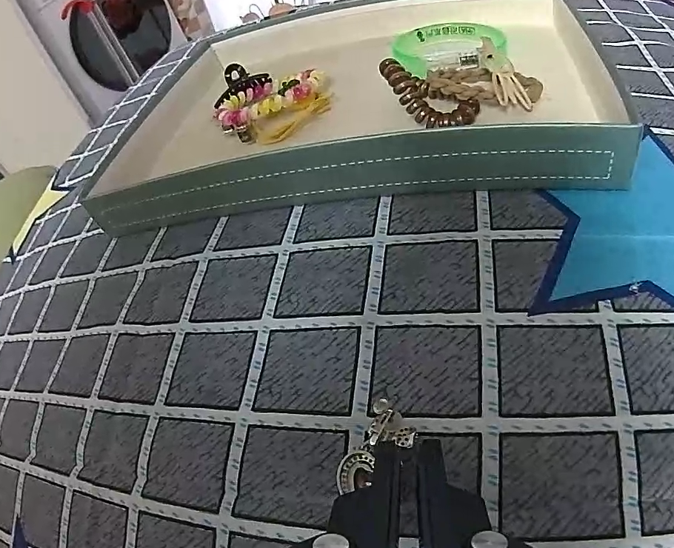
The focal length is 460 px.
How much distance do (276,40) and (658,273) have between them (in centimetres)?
33.3

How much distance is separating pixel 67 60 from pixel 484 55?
58.04 inches

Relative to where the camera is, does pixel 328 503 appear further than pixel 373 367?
No

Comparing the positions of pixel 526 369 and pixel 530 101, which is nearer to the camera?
pixel 526 369

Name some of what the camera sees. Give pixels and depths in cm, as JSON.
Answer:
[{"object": "washing machine", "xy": [97, 7], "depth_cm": 98.0}, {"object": "teal tray", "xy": [357, 177], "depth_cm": 19.7}]

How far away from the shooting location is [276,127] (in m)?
0.258

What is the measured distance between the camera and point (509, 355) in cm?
14.0

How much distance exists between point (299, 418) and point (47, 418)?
14.4 centimetres

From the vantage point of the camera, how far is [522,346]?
14.0 centimetres

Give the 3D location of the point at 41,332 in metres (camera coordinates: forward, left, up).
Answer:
(0.234, 0.182, -0.027)

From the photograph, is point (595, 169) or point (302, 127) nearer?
point (595, 169)

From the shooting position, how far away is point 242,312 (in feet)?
0.616

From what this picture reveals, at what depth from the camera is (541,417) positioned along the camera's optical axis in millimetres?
123

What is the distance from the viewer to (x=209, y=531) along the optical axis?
0.132 metres

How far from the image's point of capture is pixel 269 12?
5.194 ft

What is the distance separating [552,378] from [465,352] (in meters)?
0.030

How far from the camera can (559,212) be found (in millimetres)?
171

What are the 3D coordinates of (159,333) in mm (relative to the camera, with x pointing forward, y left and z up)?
(196, 82, -25)
